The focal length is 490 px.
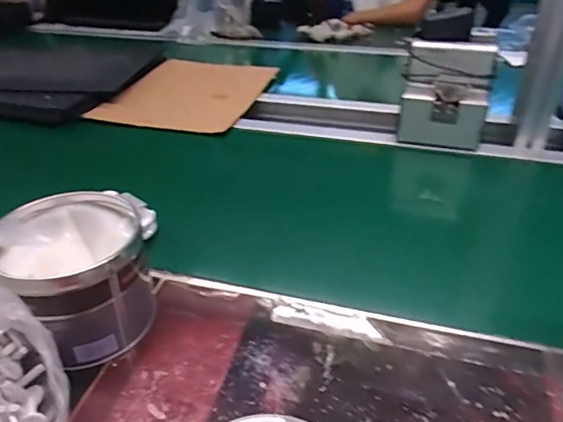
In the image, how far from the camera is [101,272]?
375 mm

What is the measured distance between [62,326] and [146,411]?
95 millimetres

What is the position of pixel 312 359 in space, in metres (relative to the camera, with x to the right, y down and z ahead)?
(0.027, 0.128, 0.425)

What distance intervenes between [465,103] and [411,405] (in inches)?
20.00

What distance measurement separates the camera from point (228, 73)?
1168 mm

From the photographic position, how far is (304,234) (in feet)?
3.330

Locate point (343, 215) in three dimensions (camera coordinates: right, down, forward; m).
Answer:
(0.117, 0.008, 0.940)

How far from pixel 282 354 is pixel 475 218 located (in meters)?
0.560

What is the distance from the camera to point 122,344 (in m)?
0.422

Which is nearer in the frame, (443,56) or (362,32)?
(443,56)

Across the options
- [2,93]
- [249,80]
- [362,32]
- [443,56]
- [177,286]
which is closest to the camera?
[177,286]

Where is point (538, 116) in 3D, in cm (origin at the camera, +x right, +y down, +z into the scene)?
(38.7, -14.3, 77.0)

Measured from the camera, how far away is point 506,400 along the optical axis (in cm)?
39.8

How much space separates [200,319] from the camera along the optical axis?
460mm

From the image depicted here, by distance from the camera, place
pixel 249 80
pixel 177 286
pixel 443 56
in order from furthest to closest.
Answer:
1. pixel 249 80
2. pixel 443 56
3. pixel 177 286

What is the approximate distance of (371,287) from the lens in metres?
0.998

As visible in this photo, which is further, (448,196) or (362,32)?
(362,32)

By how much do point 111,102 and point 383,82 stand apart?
1.065 metres

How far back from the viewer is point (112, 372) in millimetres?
412

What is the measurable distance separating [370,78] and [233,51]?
54.5cm

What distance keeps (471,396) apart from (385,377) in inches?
2.62

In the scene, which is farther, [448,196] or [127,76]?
[127,76]

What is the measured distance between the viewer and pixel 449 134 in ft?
2.553
